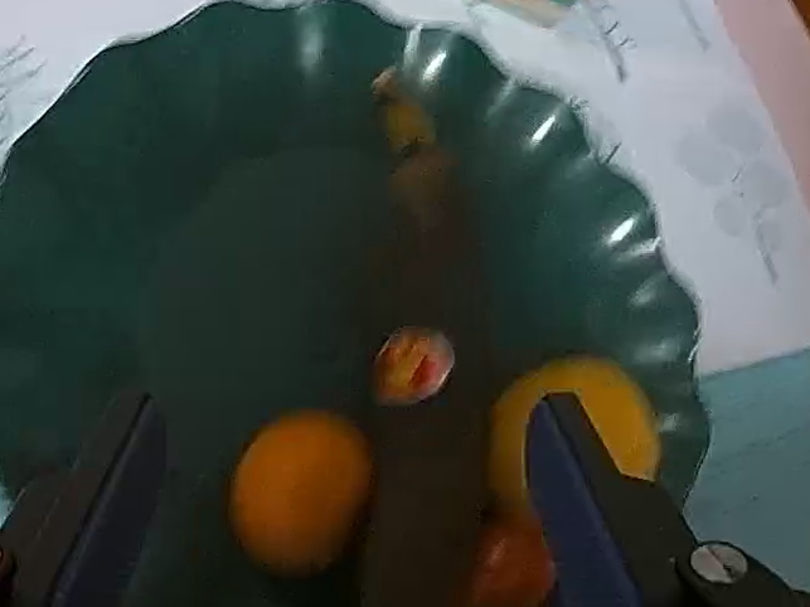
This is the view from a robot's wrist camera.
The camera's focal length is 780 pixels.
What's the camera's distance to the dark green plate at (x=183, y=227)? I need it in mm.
238 millimetres

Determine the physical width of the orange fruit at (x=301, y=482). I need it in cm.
3.2 centimetres

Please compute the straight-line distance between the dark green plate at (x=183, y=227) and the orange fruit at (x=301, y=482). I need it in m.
0.094 metres

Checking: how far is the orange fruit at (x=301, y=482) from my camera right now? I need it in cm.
17.9 centimetres

